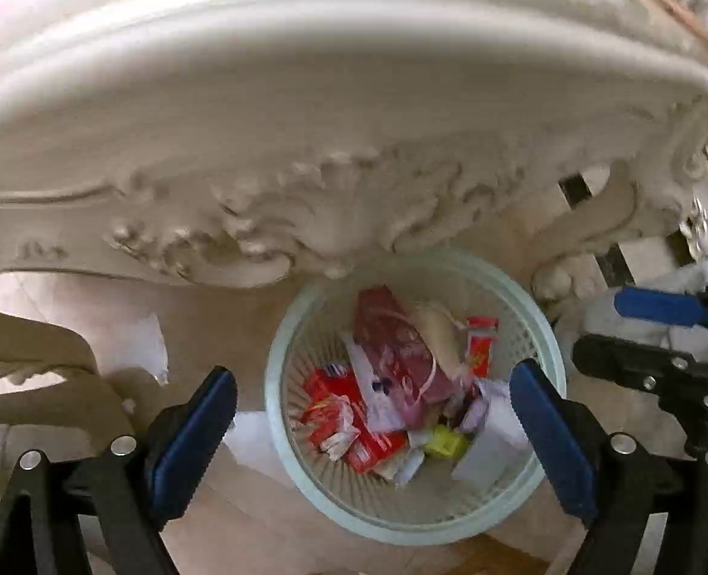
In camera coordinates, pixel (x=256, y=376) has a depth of 0.495 m.
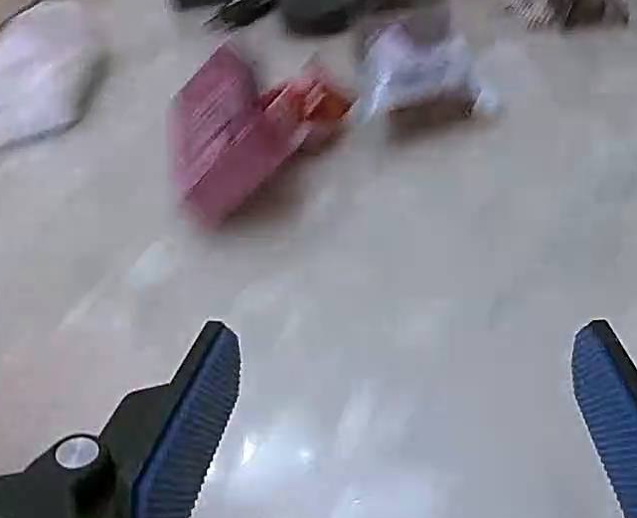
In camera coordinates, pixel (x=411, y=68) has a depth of 0.329 m.
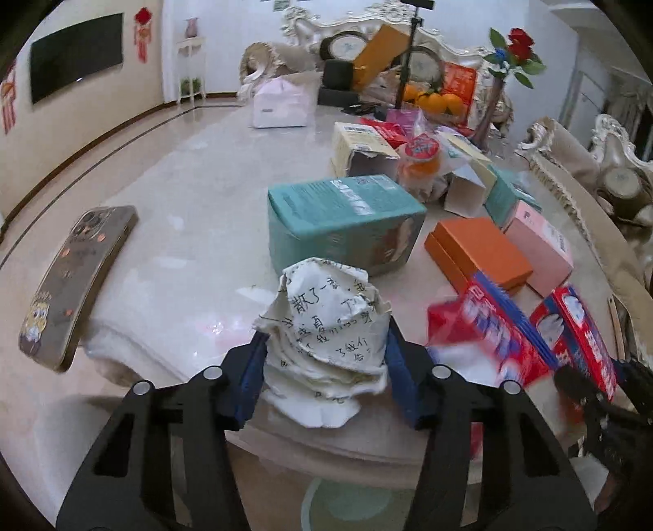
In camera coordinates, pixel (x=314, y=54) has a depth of 1.376 m.
